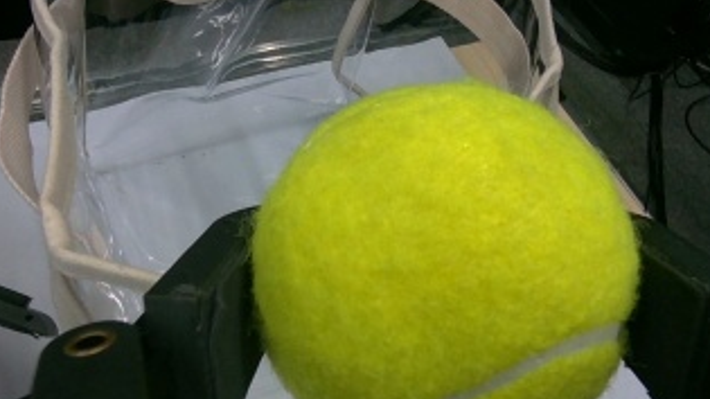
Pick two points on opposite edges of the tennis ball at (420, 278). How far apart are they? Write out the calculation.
Physical size ≈ 6.4 cm
Endpoints: (255, 289), (637, 265)
Size in the image = √((637 − 255)² + (289 − 265)²) = 383 px
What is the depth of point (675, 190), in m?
1.355
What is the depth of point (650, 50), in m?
1.509
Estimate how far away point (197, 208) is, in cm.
37.6
